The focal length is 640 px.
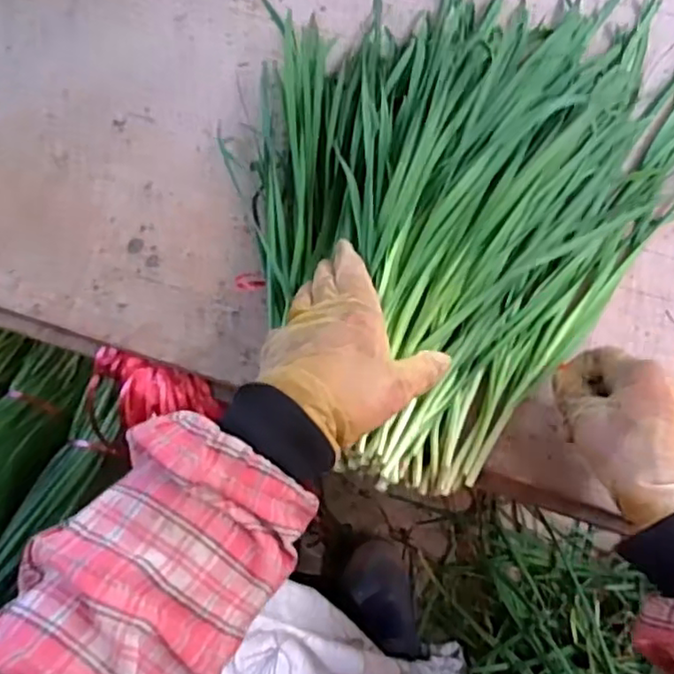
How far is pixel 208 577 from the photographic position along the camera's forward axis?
0.291 m

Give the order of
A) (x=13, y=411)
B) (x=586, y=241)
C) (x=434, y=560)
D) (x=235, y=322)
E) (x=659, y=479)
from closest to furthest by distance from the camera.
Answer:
(x=659, y=479), (x=586, y=241), (x=235, y=322), (x=13, y=411), (x=434, y=560)

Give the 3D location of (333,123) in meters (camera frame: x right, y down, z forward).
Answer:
(0.001, -0.179, 0.545)

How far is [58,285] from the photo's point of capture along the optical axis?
560mm

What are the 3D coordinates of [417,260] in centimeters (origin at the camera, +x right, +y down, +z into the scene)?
(5.3, -4.9, 40.8)

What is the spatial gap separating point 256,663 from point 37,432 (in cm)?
37.1

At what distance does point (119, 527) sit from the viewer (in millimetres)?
293

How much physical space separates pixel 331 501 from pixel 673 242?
20.65 inches

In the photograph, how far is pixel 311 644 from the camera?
0.426 meters

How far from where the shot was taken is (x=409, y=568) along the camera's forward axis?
2.537 feet

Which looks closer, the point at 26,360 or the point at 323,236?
the point at 323,236

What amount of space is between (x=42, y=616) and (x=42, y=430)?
434 millimetres

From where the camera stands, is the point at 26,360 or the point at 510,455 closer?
the point at 510,455

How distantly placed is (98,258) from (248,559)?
34.2 cm

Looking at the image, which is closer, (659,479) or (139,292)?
(659,479)

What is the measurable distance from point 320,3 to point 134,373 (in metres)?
0.401

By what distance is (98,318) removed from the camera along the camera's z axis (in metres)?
0.542

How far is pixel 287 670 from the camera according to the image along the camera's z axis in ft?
1.367

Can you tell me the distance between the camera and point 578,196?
1.544 feet

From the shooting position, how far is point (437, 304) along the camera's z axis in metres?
0.404

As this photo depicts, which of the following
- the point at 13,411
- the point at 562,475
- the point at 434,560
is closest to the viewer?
the point at 562,475

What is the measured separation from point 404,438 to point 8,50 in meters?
0.572

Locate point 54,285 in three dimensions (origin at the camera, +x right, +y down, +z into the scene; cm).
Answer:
(-21.9, -4.1, 56.2)
